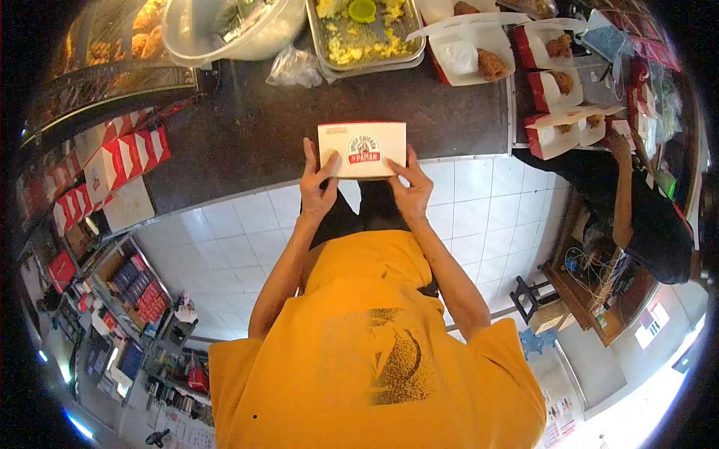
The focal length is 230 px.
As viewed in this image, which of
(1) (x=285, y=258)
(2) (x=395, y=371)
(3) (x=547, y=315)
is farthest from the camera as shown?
(3) (x=547, y=315)

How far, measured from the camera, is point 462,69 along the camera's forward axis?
1.236ft

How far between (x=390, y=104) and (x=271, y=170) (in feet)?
1.05

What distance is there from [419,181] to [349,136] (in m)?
0.17

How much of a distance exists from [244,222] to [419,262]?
141.2cm

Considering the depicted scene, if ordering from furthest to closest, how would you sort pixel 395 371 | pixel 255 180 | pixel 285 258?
pixel 255 180 > pixel 285 258 > pixel 395 371

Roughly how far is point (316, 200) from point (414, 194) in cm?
20.0

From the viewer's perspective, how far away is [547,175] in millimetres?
1435

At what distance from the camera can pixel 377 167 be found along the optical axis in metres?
0.46

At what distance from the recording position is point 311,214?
1.536 feet

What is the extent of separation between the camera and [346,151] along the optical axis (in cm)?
44.7

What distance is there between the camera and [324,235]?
1.867 feet

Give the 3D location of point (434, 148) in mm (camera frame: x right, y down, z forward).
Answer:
(167, -180, 522)

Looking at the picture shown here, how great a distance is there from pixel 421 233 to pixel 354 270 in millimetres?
155

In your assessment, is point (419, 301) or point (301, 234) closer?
point (419, 301)

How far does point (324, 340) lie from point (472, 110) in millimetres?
560

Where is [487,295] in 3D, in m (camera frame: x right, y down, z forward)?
(1.250, 0.747, 2.066)

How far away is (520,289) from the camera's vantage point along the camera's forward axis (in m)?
1.97

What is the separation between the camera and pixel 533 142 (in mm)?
478

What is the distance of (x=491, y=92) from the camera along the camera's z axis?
44.0 centimetres

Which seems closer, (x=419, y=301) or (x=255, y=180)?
(x=419, y=301)

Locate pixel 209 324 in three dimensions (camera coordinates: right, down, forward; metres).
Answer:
(-1.790, 1.166, 2.013)
